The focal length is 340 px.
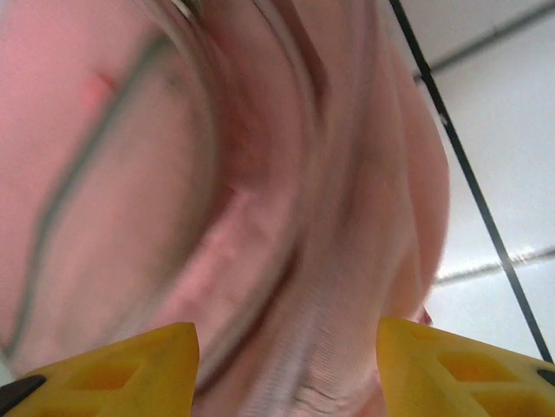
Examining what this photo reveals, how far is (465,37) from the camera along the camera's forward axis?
5.63 inches

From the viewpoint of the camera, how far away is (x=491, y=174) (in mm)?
156

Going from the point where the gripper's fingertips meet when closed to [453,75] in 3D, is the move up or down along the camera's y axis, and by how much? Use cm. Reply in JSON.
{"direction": "up", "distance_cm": 9.4}

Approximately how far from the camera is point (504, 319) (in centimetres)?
17.6

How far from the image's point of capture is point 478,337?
0.18m

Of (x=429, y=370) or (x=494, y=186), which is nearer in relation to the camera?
(x=429, y=370)

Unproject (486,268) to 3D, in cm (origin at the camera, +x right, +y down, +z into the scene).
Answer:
(10.5, 2.8, 17.1)

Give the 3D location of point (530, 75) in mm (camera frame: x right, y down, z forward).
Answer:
(104, -56, 139)

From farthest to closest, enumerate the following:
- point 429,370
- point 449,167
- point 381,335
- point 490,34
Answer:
point 449,167
point 490,34
point 381,335
point 429,370

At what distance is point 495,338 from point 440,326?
27mm

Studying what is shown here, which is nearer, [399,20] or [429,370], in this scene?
[429,370]

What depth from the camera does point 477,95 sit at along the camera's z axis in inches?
5.84

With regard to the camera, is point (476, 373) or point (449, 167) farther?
point (449, 167)

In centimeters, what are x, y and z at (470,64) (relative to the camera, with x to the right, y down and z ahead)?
(8.3, -6.3, 14.6)

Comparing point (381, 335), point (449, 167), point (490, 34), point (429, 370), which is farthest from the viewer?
point (449, 167)

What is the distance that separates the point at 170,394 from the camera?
7.4 centimetres

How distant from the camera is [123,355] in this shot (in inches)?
2.85

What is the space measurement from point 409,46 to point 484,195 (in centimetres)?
7.7

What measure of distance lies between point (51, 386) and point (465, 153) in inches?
6.70

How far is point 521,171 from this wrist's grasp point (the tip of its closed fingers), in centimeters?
13.3

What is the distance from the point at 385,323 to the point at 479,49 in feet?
0.41

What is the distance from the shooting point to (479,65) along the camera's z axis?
0.474ft

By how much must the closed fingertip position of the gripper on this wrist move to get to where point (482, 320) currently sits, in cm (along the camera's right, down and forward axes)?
(10.7, 2.3, 8.7)

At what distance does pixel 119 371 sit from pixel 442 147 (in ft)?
0.51

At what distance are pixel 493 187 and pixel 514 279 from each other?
0.05 m

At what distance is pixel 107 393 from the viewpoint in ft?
0.20

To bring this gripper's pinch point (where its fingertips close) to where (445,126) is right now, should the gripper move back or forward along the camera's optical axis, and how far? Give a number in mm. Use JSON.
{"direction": "forward", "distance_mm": 64}
